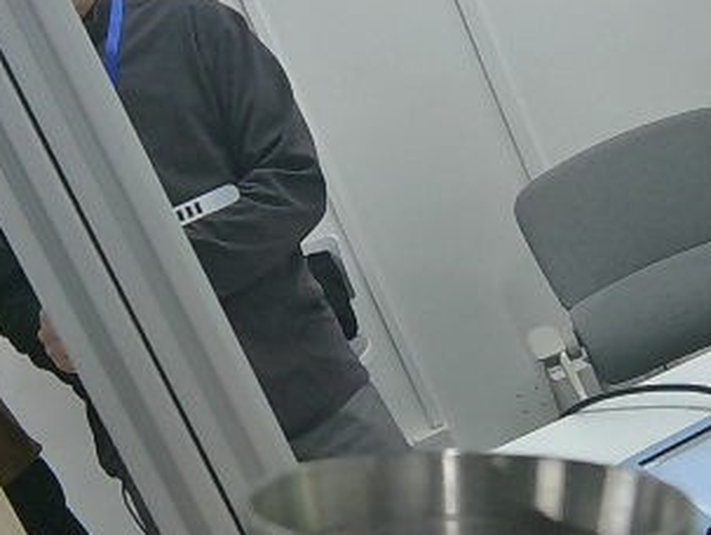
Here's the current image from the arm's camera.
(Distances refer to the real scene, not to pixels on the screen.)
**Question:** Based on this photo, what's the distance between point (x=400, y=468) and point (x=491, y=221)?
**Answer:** 2.16 metres.

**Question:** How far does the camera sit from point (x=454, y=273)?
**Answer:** 2.43 metres.

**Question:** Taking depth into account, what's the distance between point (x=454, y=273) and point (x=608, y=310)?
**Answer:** 0.49 metres.

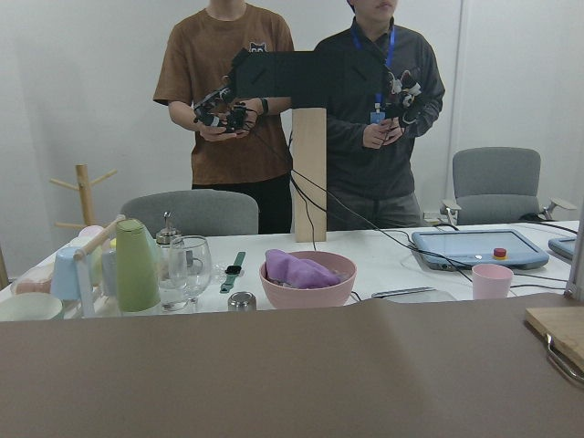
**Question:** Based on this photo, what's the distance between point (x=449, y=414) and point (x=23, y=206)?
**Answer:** 2.70 metres.

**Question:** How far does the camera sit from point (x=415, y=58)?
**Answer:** 1.51 metres.

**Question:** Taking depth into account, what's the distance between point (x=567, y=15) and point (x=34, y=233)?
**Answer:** 3.35 metres.

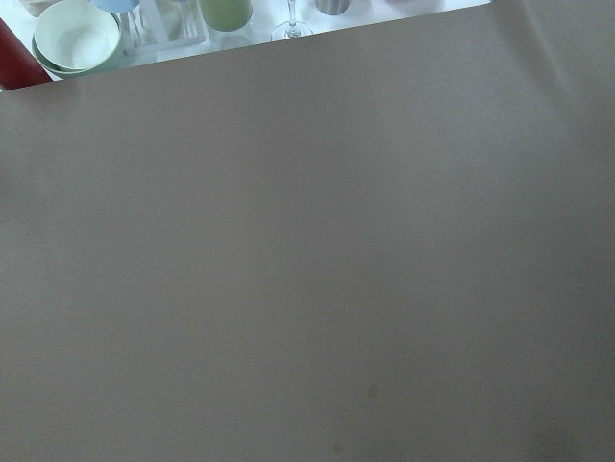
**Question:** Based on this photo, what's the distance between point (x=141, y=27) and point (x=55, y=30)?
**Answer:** 0.12 metres.

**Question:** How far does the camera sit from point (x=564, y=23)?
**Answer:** 0.61 metres.

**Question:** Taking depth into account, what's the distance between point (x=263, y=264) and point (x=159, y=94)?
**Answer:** 0.26 metres.

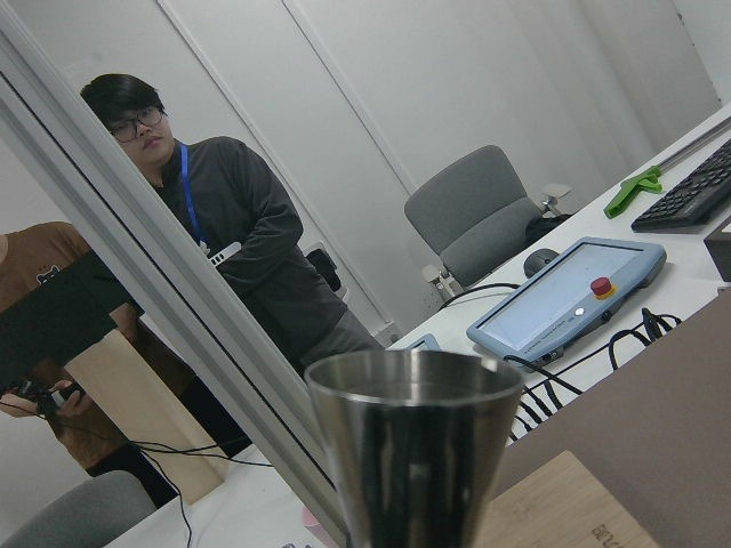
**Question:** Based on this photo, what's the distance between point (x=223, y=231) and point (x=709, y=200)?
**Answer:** 1.07 metres.

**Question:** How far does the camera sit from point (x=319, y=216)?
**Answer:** 2.36 metres.

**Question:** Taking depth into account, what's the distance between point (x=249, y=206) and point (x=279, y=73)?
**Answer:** 1.09 metres.

